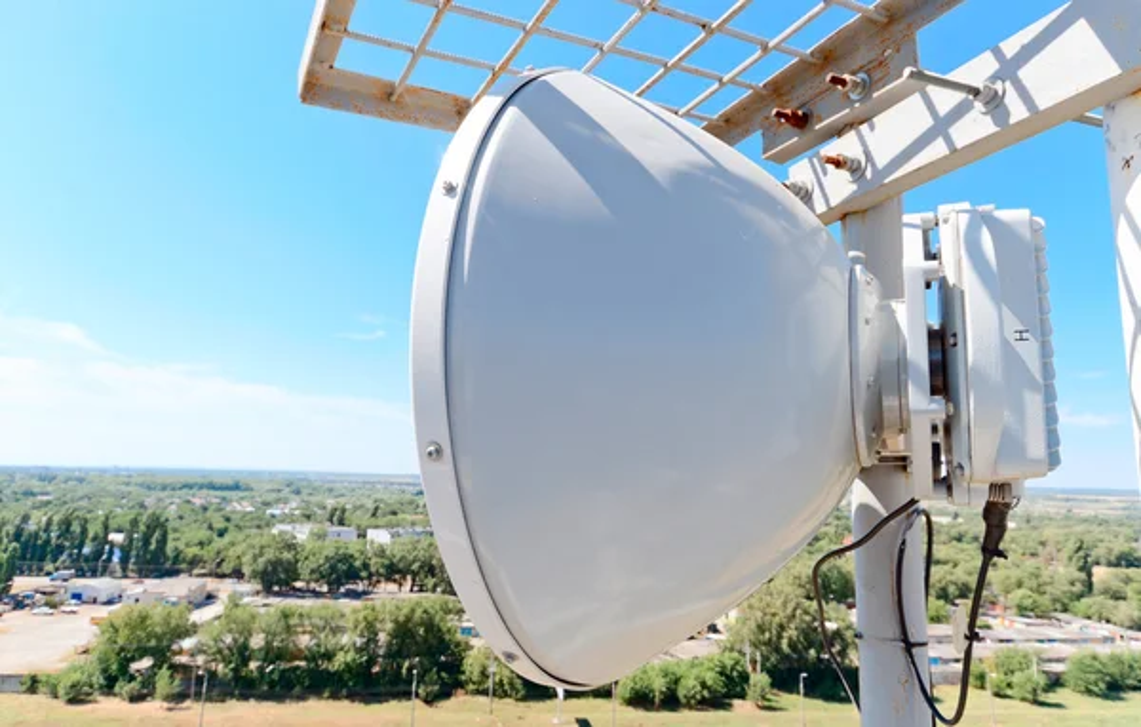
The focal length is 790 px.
The physical width of the white parabolic antenna dish comes out to 60.0 cm.
